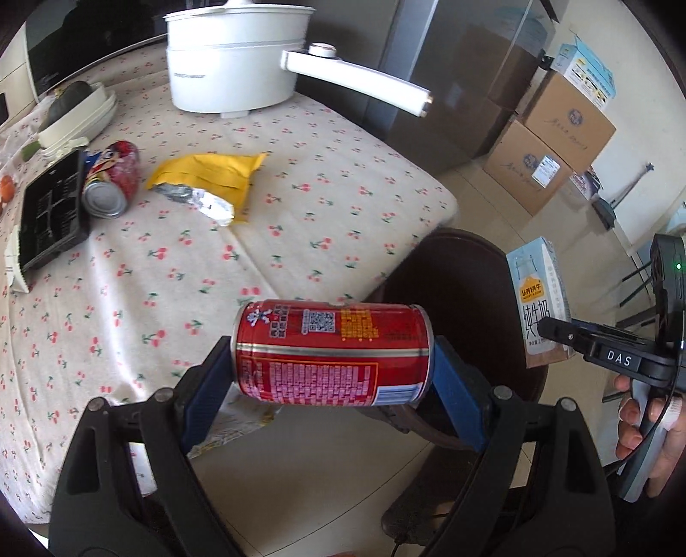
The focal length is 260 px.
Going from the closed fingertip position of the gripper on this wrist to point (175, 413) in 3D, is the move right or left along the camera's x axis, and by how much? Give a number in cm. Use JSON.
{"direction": "left", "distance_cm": 4.8}

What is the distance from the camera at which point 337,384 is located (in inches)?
3.94

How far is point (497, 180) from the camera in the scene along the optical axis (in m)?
0.934

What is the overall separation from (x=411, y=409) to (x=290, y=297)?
0.138 meters

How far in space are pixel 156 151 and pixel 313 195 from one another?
0.220 metres

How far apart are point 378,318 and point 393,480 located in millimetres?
479

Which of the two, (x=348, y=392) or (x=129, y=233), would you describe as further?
(x=129, y=233)

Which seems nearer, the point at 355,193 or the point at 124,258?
the point at 124,258

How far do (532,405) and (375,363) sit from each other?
65 millimetres

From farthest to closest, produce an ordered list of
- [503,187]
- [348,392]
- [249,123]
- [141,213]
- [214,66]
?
[503,187] > [249,123] > [214,66] > [141,213] > [348,392]

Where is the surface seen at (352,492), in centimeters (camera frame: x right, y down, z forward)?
(3.8, 41.1, 35.7)

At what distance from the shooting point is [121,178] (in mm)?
178

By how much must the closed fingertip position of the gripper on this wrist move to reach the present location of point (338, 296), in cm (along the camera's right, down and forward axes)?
(0.5, -1.5, 6.6)

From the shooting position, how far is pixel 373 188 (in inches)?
10.88

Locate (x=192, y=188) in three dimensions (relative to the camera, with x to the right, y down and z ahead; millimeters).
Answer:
(-128, -75, 211)

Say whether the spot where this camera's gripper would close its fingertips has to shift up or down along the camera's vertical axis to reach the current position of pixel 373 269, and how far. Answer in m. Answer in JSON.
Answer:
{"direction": "up", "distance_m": 0.035}

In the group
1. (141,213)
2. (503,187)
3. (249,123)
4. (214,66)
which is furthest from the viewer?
(503,187)

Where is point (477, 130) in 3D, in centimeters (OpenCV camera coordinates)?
(49.8, -47.8, 70.9)

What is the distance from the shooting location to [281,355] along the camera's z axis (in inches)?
3.91

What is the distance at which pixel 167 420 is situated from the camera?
5.6cm

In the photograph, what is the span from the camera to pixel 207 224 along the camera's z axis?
211mm

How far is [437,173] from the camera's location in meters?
0.784

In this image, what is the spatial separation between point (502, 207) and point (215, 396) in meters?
1.086

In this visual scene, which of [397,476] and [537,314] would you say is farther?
[397,476]

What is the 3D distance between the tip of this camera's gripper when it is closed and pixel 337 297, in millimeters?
67

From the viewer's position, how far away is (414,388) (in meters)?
0.102

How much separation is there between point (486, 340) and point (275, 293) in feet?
1.168
